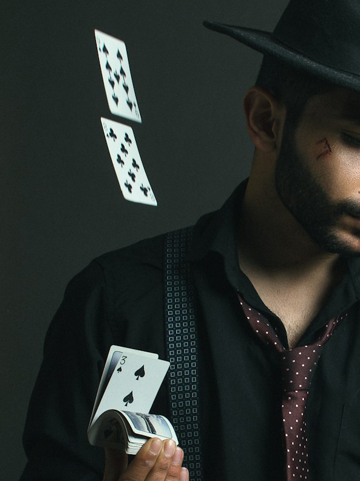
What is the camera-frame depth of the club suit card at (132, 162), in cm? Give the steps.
Edges: (113, 120), (141, 204)
Physical span across the view ≈ 14.7 cm
Apparent span = √((141 - 113)² + (204 - 120)²) = 89 px
Focal length ≈ 1060 px
Distance = focal length × physical span / apparent span = 1060 × 14.7 / 89 = 175.1 cm
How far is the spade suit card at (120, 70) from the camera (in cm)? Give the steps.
Edges: (107, 34), (126, 119)
Physical span across the view ≈ 14.6 cm
Apparent span = √((126 - 107)² + (119 - 34)²) = 87 px
Distance = focal length × physical span / apparent span = 1060 × 14.6 / 87 = 177.9 cm
